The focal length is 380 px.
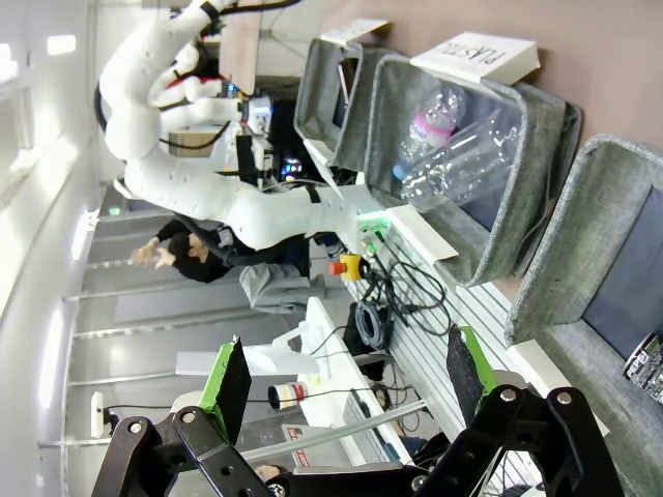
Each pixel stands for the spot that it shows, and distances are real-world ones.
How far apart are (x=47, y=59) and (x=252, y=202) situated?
3.487 meters

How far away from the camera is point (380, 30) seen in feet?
2.086

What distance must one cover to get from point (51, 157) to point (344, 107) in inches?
133.59

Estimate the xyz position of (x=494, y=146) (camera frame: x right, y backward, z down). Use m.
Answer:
(0.207, -0.436, -0.138)

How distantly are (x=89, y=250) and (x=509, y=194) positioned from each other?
170.93 inches

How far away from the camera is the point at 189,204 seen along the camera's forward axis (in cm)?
76.0

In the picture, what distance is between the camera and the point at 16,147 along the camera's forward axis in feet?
6.893

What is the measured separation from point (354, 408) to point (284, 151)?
4.737ft

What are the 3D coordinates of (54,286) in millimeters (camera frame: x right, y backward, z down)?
(-2534, -2806, 282)

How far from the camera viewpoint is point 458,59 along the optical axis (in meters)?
0.370

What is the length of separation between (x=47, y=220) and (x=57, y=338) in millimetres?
1099

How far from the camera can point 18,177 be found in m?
2.161

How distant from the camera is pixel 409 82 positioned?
519mm

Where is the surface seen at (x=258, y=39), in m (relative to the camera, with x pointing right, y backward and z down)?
(-0.338, -1.538, -1.000)

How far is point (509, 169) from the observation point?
421 mm

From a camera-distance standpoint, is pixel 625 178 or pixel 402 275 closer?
pixel 625 178

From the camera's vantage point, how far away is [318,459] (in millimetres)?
1056

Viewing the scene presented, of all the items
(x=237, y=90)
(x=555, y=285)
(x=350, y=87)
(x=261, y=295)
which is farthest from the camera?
(x=261, y=295)

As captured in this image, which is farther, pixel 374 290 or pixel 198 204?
pixel 374 290

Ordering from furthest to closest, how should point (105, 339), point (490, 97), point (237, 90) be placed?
point (105, 339) → point (237, 90) → point (490, 97)

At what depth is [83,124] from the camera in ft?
12.573

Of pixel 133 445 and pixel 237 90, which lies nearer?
pixel 133 445

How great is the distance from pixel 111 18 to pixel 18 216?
3.430 metres
